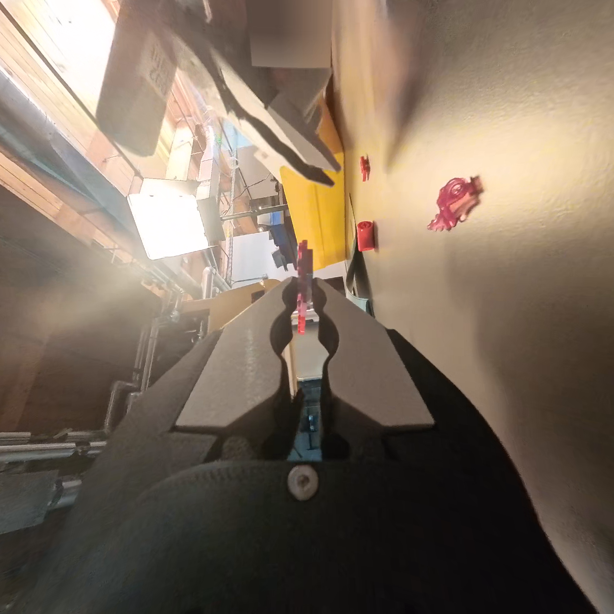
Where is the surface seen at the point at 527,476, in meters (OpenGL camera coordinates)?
(0.067, -0.052, -0.078)

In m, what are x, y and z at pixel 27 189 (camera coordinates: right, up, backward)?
(-2.682, 1.128, -2.473)

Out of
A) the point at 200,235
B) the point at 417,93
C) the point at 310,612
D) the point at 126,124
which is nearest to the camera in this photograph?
the point at 310,612

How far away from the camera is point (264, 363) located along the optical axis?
0.081 metres

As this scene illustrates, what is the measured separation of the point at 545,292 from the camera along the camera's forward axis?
2.50 inches

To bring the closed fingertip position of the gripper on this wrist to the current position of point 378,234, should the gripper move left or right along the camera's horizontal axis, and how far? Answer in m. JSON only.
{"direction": "right", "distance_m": 0.066}

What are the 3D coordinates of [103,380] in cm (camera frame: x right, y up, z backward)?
(-212.1, -76.2, -268.5)

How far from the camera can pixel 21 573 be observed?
180.8 cm

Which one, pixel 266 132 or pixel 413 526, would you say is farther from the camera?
pixel 266 132

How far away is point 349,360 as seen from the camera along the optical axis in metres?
0.083

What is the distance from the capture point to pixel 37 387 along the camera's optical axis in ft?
6.903

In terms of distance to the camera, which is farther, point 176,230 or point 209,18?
point 176,230

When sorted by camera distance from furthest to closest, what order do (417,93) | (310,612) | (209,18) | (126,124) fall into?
(126,124), (209,18), (417,93), (310,612)

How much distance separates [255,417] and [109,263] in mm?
3312

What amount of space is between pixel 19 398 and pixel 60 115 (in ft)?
10.078

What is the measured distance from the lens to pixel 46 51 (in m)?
2.890

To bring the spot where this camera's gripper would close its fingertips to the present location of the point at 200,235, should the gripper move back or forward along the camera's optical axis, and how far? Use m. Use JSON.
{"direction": "forward", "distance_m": 0.891}

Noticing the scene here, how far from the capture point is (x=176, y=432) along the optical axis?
0.062 meters

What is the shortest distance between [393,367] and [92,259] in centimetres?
324.9

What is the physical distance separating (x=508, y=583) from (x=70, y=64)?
524.0cm

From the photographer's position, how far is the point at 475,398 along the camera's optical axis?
0.103 m

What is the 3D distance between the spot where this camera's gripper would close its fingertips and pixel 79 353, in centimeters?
320.9

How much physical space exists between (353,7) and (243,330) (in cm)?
29.8

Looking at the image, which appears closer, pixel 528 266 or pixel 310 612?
pixel 310 612

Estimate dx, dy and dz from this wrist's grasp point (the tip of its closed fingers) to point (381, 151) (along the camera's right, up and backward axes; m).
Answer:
(0.055, 0.099, -0.037)

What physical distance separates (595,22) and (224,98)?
0.232 m

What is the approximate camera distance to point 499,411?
8.8 centimetres
